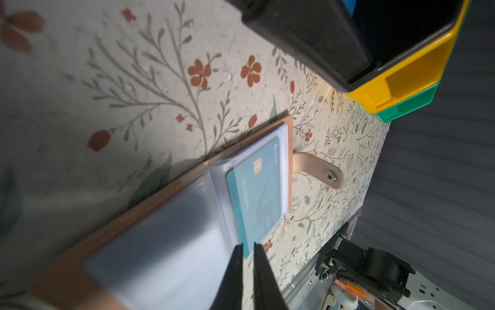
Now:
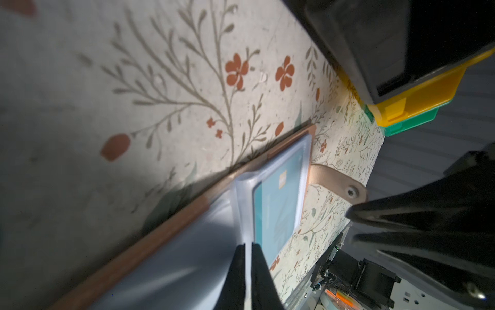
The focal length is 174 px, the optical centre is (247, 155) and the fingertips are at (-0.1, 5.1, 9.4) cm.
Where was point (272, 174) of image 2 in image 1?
[245, 161]
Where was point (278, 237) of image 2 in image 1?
[262, 220]
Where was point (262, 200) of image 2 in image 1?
[236, 184]
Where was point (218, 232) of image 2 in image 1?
[194, 210]
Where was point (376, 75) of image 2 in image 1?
[338, 66]
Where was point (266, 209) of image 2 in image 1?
[243, 192]
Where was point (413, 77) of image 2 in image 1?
[379, 63]
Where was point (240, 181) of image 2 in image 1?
[213, 167]
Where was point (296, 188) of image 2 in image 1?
[277, 175]
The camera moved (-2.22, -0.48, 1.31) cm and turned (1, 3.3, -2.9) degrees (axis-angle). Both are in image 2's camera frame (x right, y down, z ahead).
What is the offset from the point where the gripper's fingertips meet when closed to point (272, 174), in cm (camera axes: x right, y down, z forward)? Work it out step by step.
In image 1: (245, 161)
Lens distortion: small
Corrected for the turn = (245, 161) rotated by (-1, -3.3, 2.9) degrees = (235, 164)
Disparity in x = 235 - 272 = -37 px
Pixels from centre = 235 - 247 = -12 px
Depth = (focal length * move right - pixels from centre * move ahead) / disparity = (174 * (-2.22) - (-12) * 1.31) / (-37) = (-386.28 - (-15.72)) / (-37) = -370.56 / (-37) = 10.0 cm
Right of the camera = (x - centre x) * depth / focal length = (272 - 247) * 10.0 / 174 = 1.4 cm
Down from the camera = (y - centre y) * depth / focal length = (174 - 155) * 10.0 / 174 = 1.1 cm
Offset = (right, down, depth) - fingertips = (1.4, 1.1, 10.0) - (-0.1, 5.1, 9.4) = (1.5, -4.0, 0.6) cm
Between the fingers? no
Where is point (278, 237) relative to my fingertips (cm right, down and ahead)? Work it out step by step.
In image 1: (262, 220)
Lens distortion: small
Corrected for the turn = (262, 220) rotated by (-1, -3.3, 2.9) degrees = (249, 224)
Disparity in x = 249 - 278 = -29 px
Pixels from centre = 249 - 247 = 2 px
Depth = (focal length * move right - pixels from centre * move ahead) / disparity = (174 * (-2.22) - 2 * 1.31) / (-29) = (-386.28 - 2.62) / (-29) = -388.9 / (-29) = 13.4 cm
Right of the camera ~ 2.4 cm
Down from the camera ~ 5.9 cm
Offset = (right, down, depth) - fingertips = (2.4, 5.9, 13.4) - (-0.1, 5.1, 9.4) = (2.5, 0.8, 4.0) cm
Between the fingers? no
